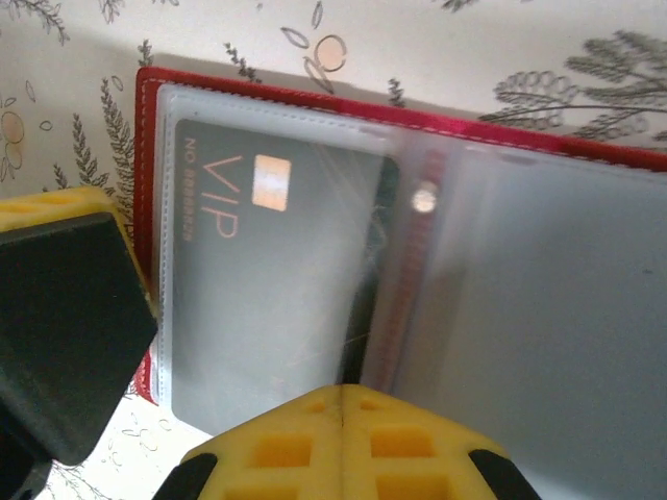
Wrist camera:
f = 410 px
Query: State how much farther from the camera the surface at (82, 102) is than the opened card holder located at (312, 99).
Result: 3.4cm, approximately.
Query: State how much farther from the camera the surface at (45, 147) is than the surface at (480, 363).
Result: 5.0cm, approximately.
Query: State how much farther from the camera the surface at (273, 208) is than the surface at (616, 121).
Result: 3.0cm, approximately.
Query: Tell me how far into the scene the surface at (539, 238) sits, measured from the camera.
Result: Roughly 7.7cm.
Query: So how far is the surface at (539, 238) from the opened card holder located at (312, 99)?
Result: It comes to 5.5cm.
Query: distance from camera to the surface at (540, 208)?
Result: Roughly 7.5cm from the viewpoint.
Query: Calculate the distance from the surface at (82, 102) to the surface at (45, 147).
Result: Just about 2.7cm.
